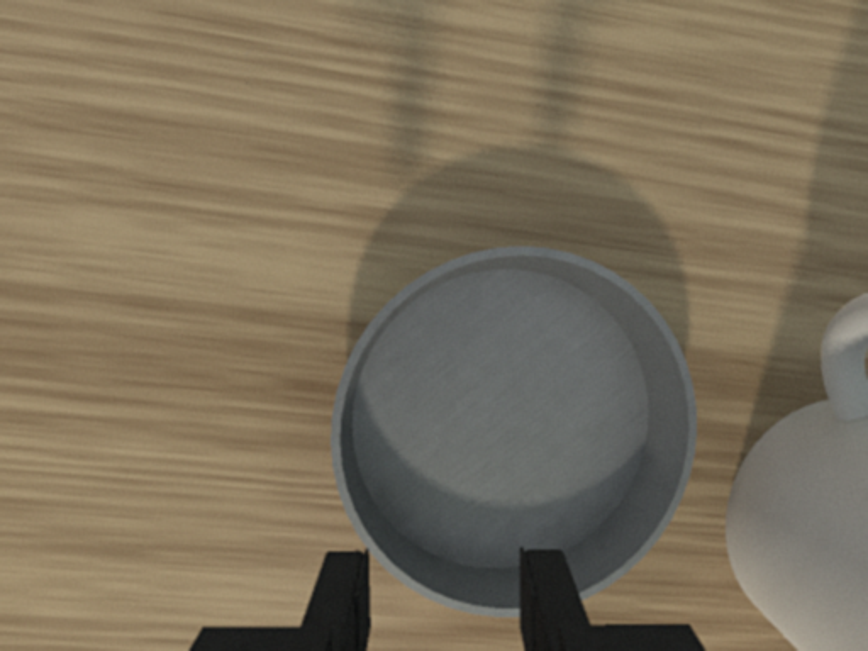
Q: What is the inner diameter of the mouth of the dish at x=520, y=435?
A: 8.8 cm
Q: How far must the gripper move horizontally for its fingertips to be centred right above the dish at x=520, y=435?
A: 3.0 cm
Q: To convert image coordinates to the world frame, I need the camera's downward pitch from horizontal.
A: 81°
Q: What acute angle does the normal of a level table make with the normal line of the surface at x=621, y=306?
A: 79°
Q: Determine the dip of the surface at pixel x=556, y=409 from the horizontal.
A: 0°
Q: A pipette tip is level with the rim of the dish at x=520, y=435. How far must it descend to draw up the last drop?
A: 1.7 cm
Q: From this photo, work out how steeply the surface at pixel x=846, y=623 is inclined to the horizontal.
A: 87°
